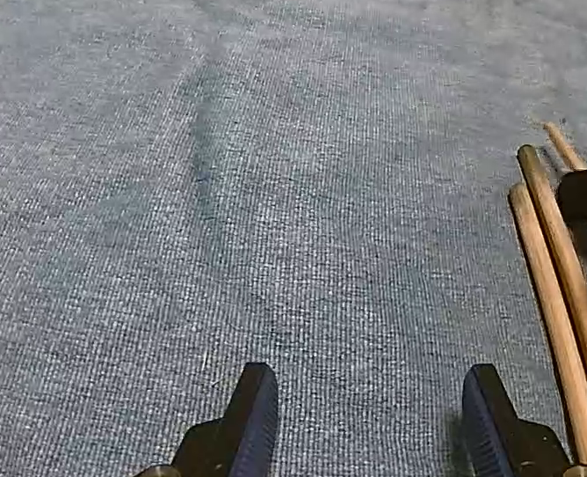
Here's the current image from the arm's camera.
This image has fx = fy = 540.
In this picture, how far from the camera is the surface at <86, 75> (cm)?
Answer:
19.5 centimeters.
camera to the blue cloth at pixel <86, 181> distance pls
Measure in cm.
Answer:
16.2 centimeters.
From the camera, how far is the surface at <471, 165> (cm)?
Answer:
19.6 centimeters.
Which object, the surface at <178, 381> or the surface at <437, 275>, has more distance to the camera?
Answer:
The surface at <437, 275>.
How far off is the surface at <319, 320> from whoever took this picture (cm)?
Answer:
14.4 centimeters.
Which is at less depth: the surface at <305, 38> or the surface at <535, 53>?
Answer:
The surface at <305, 38>.
